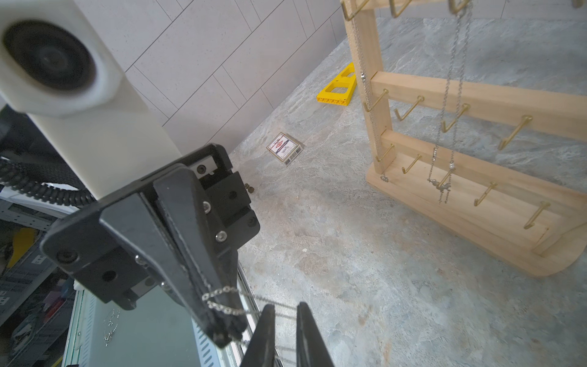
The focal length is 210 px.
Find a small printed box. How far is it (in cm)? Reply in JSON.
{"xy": [286, 148], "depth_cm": 52.6}
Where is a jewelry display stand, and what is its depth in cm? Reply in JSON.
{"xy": [520, 216], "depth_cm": 25.7}
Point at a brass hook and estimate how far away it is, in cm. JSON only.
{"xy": [420, 97], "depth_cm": 21.0}
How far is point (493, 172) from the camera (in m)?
0.221
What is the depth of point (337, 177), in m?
0.432
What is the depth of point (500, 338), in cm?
23.0
